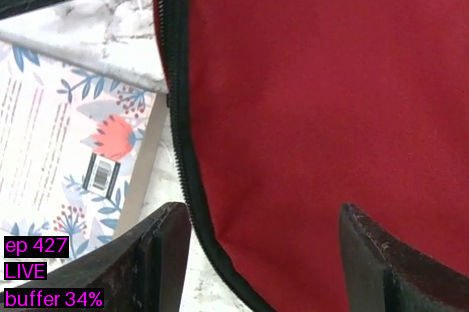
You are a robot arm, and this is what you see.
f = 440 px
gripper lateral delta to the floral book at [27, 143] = left: 169 mm
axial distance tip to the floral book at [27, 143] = 122 mm
